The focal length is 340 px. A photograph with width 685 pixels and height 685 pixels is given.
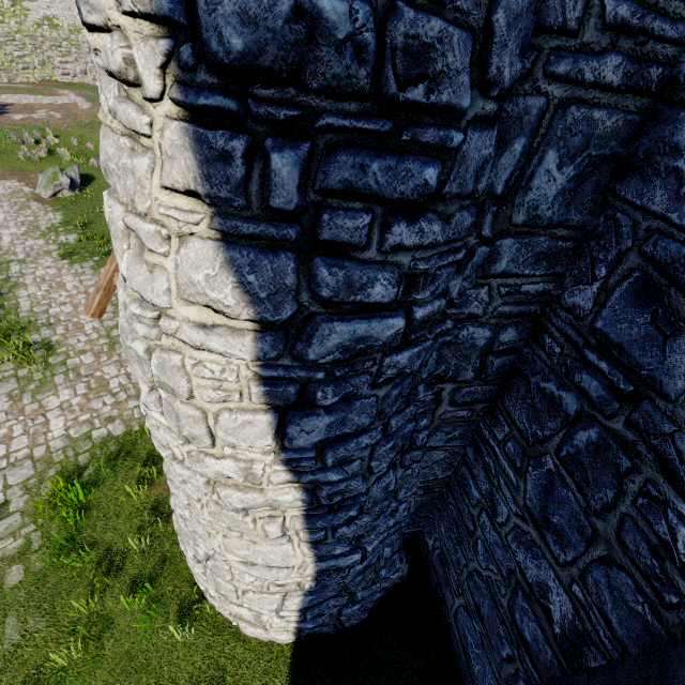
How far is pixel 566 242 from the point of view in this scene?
268 centimetres

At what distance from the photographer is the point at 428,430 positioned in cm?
397

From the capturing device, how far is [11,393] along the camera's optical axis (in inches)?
316

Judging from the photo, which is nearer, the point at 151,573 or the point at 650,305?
the point at 650,305

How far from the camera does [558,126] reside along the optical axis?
2.12m

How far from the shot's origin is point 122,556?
5.71 metres

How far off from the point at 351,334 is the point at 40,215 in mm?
19833

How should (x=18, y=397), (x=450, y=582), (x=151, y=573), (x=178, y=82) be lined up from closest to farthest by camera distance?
(x=178, y=82)
(x=450, y=582)
(x=151, y=573)
(x=18, y=397)

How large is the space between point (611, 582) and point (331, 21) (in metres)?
3.89

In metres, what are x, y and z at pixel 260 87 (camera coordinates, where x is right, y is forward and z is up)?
(-0.36, 1.53, 1.14)

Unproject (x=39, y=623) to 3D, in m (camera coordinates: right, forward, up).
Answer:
(-4.42, 4.98, -4.09)

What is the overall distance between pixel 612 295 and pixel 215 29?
9.26 feet

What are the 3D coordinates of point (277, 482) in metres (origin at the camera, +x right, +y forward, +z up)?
(-0.57, 3.00, -1.22)

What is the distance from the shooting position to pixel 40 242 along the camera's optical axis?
44.8 ft

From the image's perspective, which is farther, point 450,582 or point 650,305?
point 450,582

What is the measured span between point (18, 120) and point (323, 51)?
137 ft

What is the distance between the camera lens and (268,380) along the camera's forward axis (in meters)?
2.46

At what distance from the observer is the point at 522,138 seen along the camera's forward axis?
212 cm

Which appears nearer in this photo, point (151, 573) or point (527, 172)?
point (527, 172)

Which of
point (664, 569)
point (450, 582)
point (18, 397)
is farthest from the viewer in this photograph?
point (18, 397)

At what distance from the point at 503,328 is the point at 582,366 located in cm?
70

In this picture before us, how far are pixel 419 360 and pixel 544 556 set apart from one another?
2227 millimetres

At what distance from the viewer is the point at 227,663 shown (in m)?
4.83
